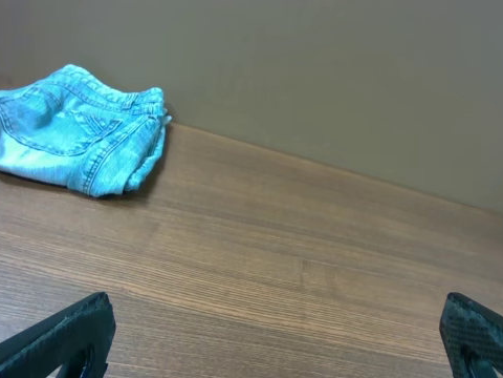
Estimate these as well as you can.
sideways alignment to the blue garment @ [64, 131]: Left: 27 cm.
the blue garment @ [64, 131] forward separation from fingertips along the gripper's axis: 34 cm.
